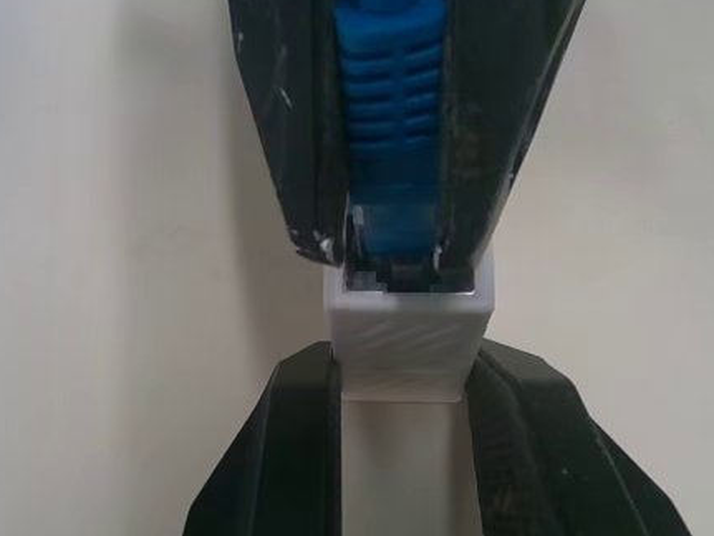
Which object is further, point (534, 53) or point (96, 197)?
point (96, 197)

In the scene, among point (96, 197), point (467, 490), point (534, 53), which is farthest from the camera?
point (96, 197)

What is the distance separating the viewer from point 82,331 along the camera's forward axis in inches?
4.63

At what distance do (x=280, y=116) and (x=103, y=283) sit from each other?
0.08m

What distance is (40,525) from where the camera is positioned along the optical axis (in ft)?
0.33

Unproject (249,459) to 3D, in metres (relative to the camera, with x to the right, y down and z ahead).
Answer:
(-0.011, 0.020, 0.067)

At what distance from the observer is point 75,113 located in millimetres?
143

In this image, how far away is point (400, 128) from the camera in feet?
0.21

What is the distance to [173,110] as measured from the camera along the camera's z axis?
14.1 centimetres

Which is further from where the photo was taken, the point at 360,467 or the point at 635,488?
the point at 360,467

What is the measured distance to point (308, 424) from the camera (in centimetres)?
7.1

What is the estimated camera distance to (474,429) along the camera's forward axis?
3.40 inches

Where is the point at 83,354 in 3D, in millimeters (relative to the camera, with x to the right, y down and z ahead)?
(-49, 16, 115)

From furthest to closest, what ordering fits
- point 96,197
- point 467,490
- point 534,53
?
point 96,197, point 467,490, point 534,53

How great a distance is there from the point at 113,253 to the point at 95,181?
0.02m

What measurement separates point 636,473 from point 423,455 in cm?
4.0

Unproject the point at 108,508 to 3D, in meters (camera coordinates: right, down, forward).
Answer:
(-0.040, 0.039, 0.102)

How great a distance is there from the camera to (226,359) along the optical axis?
0.11m

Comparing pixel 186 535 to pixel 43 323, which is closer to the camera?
pixel 186 535

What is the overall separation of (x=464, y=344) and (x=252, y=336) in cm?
4.6

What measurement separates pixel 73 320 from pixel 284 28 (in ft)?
0.27

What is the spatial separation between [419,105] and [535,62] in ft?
0.04

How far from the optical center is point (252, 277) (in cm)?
12.0
